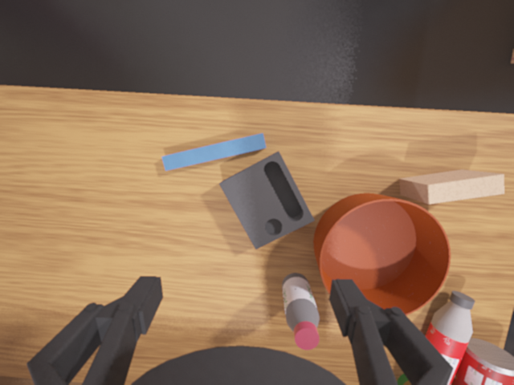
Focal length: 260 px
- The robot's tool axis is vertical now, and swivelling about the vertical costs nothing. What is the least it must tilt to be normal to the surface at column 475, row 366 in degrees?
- About 65°
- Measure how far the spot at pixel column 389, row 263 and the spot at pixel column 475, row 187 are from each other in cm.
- About 16.6 cm
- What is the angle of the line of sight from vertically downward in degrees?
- About 10°
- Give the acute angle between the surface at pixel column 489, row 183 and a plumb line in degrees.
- About 90°
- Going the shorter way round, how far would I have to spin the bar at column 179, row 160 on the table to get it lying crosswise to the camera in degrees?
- About 13°
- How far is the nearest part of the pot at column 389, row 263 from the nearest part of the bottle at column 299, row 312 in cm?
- About 2.5 cm
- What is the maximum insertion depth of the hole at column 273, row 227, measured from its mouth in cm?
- About 1.2 cm
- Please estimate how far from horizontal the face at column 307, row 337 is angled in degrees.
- About 0°
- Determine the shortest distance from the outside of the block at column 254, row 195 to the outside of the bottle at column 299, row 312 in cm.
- About 7.6 cm
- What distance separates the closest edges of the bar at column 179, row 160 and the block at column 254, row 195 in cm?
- About 1.3 cm
